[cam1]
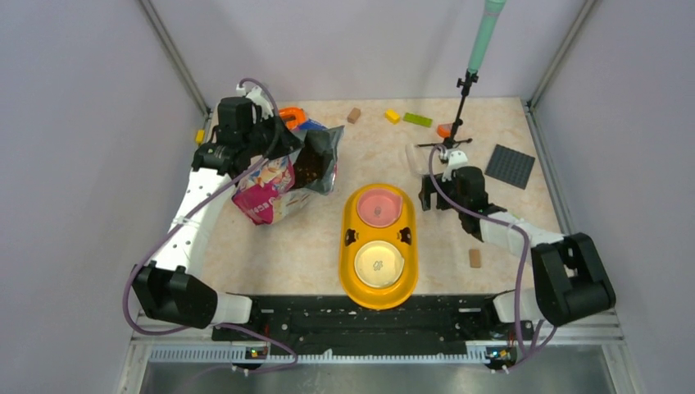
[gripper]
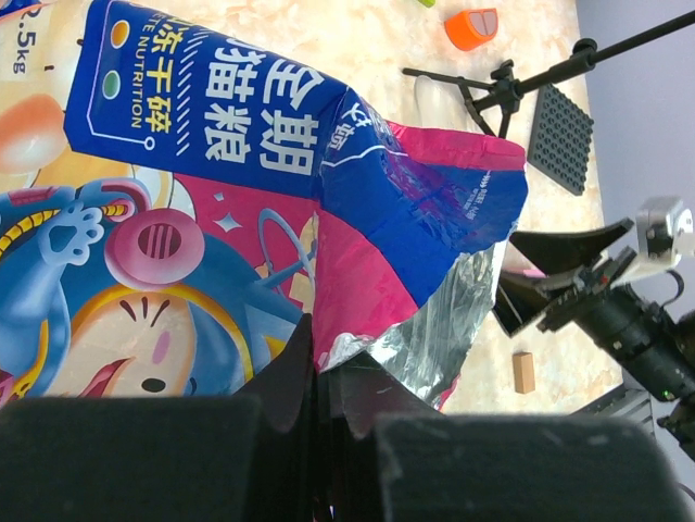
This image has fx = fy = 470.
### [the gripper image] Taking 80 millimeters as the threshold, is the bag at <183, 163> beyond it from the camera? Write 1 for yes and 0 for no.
1

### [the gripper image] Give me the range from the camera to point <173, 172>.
158 millimeters

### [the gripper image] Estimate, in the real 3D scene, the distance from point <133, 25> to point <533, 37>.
677 millimeters

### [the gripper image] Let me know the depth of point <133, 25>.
160 millimeters

